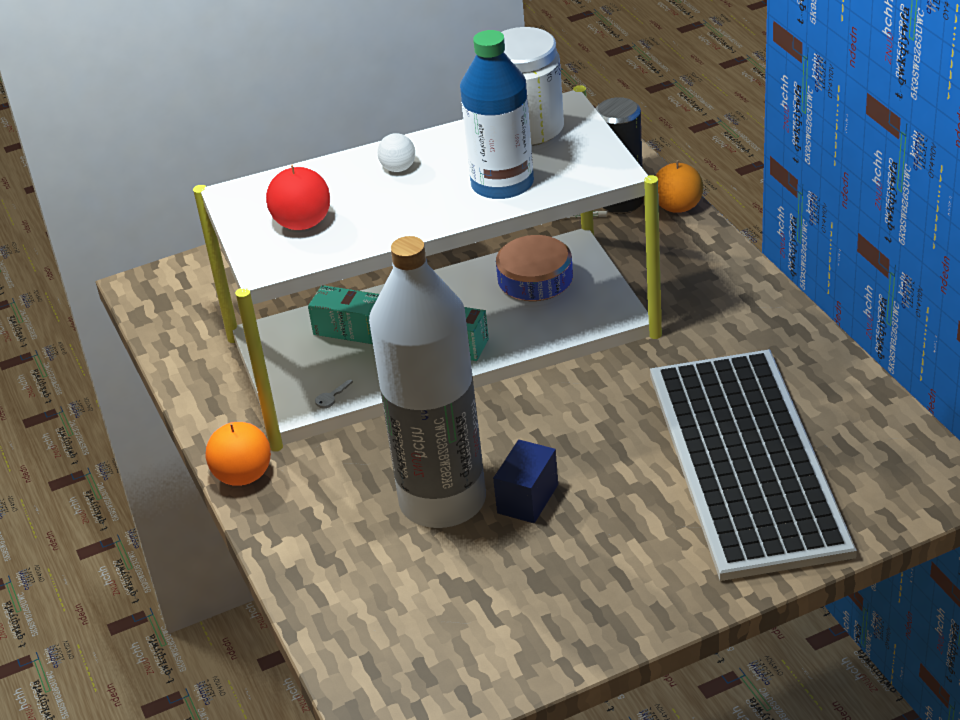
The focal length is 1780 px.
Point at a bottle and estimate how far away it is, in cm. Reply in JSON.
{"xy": [496, 121], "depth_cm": 174.2}
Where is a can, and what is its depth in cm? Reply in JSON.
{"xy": [534, 268], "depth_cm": 195.9}
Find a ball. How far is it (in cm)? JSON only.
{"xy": [396, 152], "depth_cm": 182.7}
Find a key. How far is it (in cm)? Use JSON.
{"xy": [329, 397], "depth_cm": 187.0}
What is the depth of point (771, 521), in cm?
168.4
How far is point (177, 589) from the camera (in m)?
2.830
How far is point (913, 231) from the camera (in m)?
2.181
